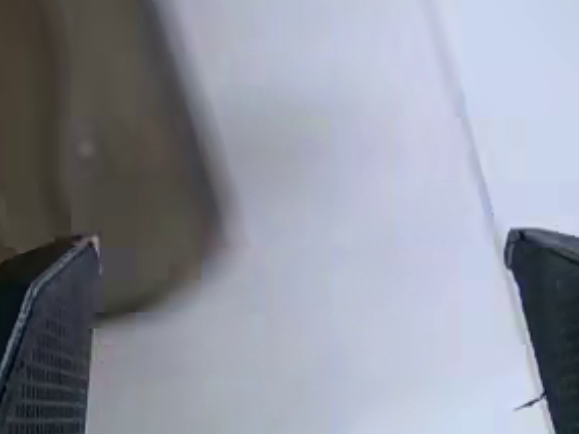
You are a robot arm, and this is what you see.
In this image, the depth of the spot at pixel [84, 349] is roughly 9 centimetres.
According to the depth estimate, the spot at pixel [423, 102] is 31 centimetres from the camera.
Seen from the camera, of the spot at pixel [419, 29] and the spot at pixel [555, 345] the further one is the spot at pixel [419, 29].
